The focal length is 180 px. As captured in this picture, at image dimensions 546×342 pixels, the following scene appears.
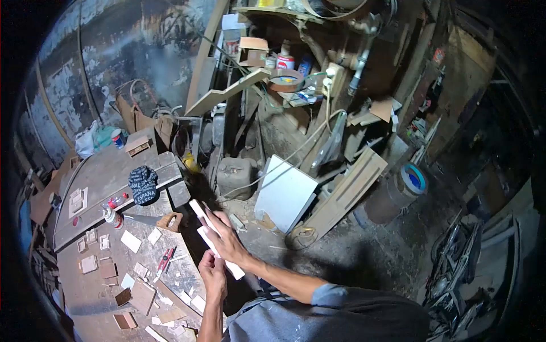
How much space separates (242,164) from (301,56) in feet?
3.25

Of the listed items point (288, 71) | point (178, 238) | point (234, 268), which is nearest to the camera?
point (234, 268)

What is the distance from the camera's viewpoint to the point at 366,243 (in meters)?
1.66

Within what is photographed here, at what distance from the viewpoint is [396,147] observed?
1.99 metres

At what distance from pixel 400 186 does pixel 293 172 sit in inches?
40.89

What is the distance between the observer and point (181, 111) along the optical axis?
2085 mm

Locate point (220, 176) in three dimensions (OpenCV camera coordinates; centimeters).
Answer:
(-50.2, 6.0, 145.0)

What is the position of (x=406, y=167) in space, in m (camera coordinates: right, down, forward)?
(1.296, -0.021, 1.426)

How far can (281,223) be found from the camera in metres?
1.55

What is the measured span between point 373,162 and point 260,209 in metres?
1.07

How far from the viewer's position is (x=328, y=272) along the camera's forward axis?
1.40 metres

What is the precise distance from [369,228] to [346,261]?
55.1 cm

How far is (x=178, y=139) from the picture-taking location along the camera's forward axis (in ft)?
5.36

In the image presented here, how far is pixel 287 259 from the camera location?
1501mm

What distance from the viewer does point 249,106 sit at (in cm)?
159.4

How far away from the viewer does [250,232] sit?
1599mm

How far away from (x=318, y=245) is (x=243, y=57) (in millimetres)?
1755

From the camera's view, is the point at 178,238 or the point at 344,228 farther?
the point at 344,228

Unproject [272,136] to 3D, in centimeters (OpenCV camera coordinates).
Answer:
(-6.3, -31.0, 161.3)

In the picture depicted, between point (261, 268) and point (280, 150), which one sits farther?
point (280, 150)

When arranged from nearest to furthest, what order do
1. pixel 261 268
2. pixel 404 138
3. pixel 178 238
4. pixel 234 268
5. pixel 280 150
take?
pixel 261 268
pixel 234 268
pixel 178 238
pixel 280 150
pixel 404 138

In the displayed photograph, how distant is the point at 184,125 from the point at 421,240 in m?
3.66

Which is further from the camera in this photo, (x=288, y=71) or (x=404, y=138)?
(x=404, y=138)
